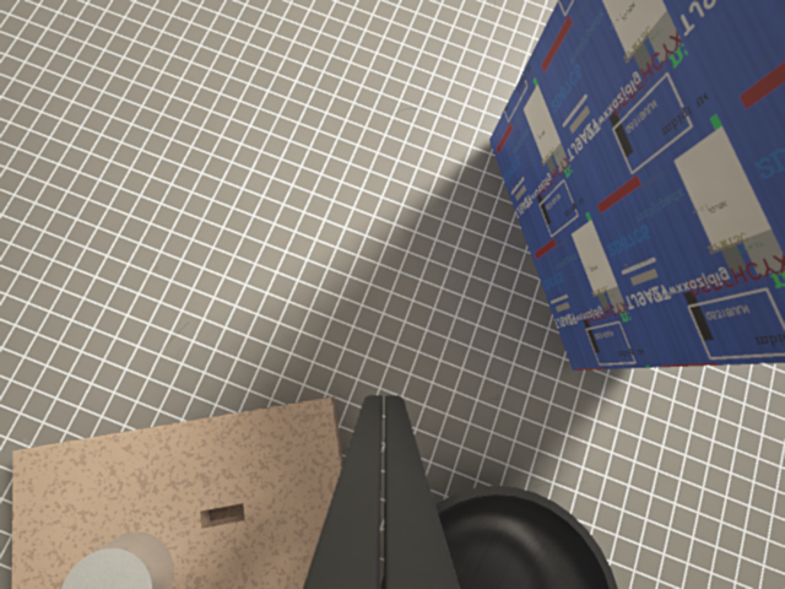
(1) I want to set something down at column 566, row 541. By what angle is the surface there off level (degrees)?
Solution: Approximately 53°.
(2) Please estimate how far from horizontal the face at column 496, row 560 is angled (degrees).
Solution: Approximately 0°.
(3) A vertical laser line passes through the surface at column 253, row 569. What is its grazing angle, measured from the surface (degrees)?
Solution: Approximately 90°.
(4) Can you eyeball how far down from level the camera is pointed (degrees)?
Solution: Approximately 78°.
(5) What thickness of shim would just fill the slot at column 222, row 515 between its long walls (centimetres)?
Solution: Approximately 0.6 centimeters.
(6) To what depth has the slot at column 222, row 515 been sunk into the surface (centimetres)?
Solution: Approximately 0.8 centimeters.
